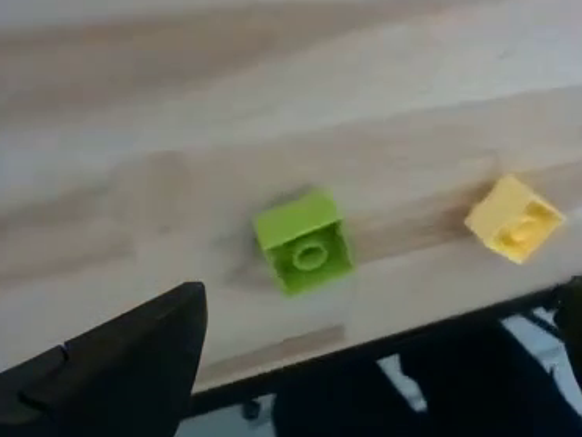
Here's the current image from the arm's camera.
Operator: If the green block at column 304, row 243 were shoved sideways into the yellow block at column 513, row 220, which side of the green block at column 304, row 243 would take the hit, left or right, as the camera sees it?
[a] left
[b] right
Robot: b
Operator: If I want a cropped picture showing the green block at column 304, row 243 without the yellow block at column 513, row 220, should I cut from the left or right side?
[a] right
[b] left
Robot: a
